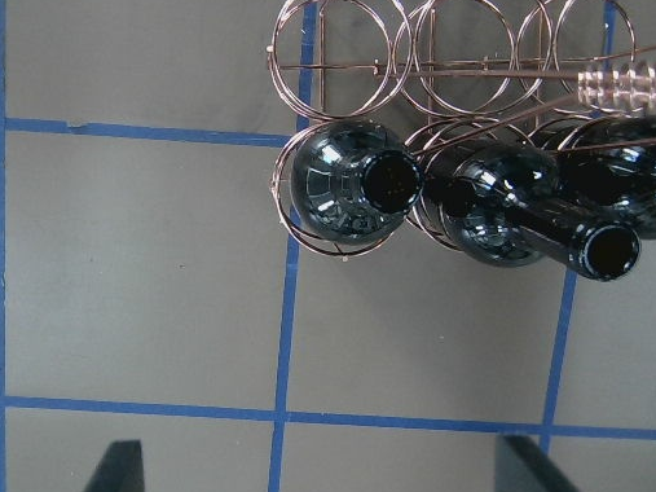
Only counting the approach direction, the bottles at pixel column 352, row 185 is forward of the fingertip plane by 10 cm.
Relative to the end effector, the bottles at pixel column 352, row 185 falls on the right.
